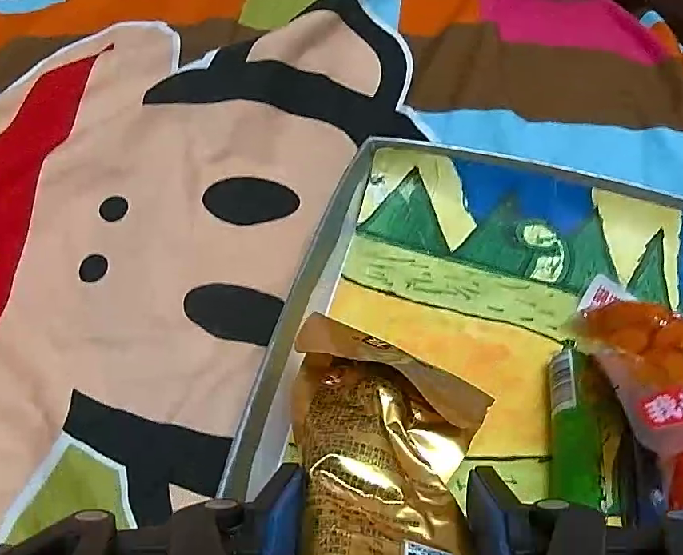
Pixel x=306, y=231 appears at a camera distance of 28 centimeters.
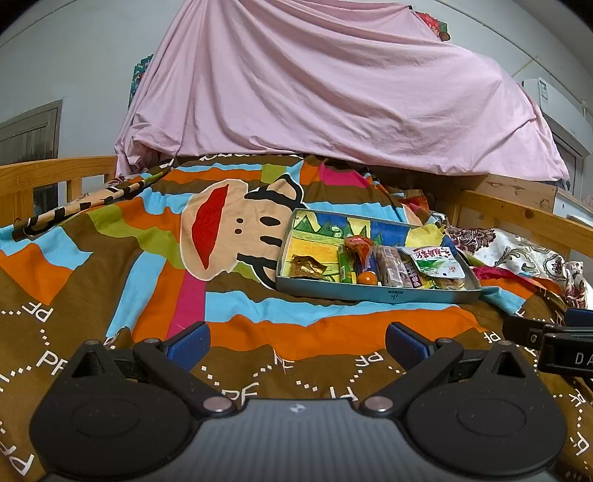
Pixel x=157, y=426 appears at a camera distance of 5 centimeters.
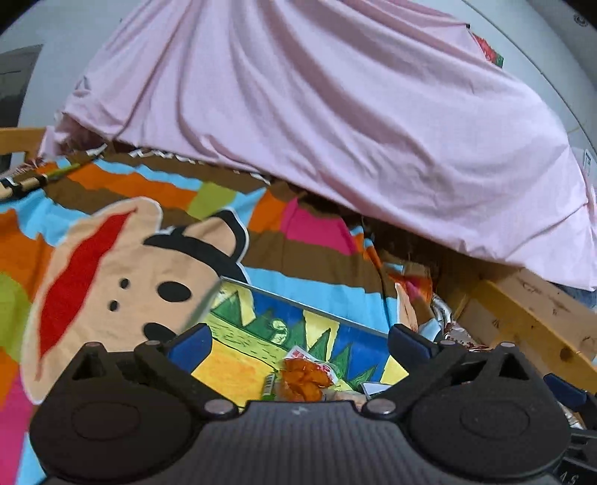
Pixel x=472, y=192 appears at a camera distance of 46 centimeters.
